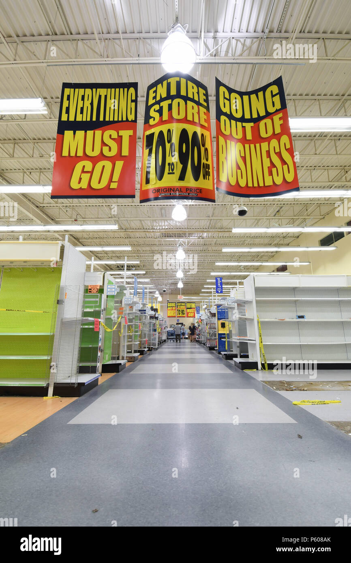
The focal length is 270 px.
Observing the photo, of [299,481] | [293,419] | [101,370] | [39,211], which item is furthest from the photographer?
[39,211]

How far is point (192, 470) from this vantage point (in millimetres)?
2176

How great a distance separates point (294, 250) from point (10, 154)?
14.6 m

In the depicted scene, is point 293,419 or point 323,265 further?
point 323,265

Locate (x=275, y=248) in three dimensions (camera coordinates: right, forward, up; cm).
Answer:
(513, 1356, 167)

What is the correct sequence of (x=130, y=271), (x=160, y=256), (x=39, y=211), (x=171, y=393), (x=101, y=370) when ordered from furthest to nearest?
(x=160, y=256)
(x=130, y=271)
(x=39, y=211)
(x=101, y=370)
(x=171, y=393)

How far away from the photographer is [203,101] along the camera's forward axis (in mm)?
3521

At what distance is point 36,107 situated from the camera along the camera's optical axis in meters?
4.80

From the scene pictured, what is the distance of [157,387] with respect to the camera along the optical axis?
5.41m

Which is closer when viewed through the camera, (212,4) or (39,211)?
(212,4)

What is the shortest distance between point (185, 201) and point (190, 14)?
5666 mm

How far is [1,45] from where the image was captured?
588cm

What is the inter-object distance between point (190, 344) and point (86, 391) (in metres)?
16.3

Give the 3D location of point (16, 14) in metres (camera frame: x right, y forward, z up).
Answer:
(-3.16, 5.26, 5.29)

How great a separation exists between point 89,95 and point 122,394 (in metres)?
4.80

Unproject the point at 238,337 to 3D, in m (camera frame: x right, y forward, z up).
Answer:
(2.10, 8.78, -1.84)

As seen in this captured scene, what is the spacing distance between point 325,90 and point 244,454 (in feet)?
28.8

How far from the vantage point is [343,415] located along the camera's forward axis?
3.53m

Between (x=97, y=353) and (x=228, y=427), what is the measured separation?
12.7 ft

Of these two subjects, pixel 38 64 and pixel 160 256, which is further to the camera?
pixel 160 256

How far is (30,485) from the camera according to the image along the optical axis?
1966 millimetres

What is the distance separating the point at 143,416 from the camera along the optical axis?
356 centimetres

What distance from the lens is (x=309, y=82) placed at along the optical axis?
22.3 ft
